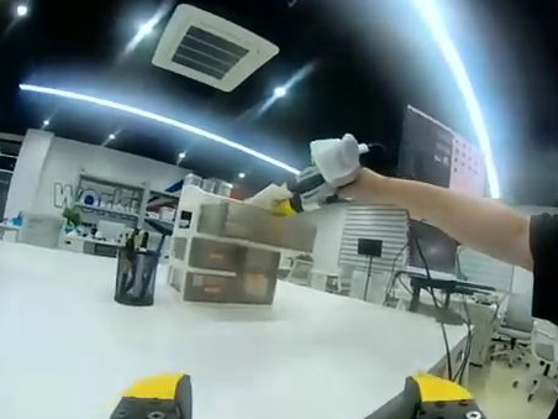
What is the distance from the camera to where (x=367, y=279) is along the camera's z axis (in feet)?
16.534

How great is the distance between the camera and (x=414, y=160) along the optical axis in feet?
3.104

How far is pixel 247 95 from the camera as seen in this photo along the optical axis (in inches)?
123.07

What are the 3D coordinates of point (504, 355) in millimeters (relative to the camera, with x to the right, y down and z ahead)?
(2928, 1741, 2007)

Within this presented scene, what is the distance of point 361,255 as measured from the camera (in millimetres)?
5266

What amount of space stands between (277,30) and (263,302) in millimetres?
2416

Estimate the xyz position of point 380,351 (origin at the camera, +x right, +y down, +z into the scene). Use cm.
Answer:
(16.0, 21.9, 34.3)

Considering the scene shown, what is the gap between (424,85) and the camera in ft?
7.468

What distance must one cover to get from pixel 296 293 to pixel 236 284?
1.519ft

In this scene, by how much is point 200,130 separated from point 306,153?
6.019ft

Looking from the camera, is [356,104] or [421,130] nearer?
[421,130]

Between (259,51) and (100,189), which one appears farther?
(100,189)

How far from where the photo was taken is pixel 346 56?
2234 millimetres

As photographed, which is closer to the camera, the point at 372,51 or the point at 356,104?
the point at 372,51

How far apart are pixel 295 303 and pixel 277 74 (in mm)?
2685

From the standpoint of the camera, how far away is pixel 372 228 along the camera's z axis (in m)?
5.423

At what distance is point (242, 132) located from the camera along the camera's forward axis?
405.9 cm
